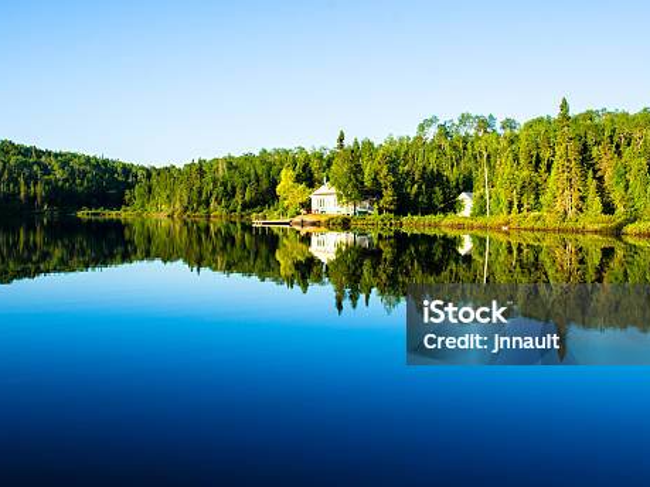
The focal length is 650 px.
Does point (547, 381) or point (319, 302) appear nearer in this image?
point (547, 381)

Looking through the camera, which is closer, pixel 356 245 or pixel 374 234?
pixel 356 245

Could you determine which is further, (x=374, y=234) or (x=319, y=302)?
(x=374, y=234)

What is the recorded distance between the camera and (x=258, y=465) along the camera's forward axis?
8638 millimetres

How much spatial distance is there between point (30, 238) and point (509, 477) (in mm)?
57165

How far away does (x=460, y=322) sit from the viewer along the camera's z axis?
19369mm

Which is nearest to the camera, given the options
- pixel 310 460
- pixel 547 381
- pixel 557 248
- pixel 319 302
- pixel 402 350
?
pixel 310 460

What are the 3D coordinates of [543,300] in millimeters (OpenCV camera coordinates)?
(7487, 1970, 22444)

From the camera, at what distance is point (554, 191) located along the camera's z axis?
7729 cm

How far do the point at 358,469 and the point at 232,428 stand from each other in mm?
2390

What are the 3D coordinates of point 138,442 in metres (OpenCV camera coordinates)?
(-2.68, 2.85, 9.39)

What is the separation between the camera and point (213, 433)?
9759 millimetres

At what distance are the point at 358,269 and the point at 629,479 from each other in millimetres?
25535

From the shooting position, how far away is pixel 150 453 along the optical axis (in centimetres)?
898

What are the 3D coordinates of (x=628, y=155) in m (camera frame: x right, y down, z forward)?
(34.79, -10.16, 75.00)

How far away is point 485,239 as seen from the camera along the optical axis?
58.0 metres

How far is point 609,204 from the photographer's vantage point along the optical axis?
7651cm

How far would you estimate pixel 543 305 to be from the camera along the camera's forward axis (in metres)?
21.5

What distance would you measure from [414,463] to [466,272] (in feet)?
75.4

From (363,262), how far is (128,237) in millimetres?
35209

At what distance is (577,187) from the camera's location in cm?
7372

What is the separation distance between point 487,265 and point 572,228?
41233 mm

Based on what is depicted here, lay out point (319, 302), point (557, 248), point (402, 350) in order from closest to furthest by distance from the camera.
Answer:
point (402, 350) < point (319, 302) < point (557, 248)
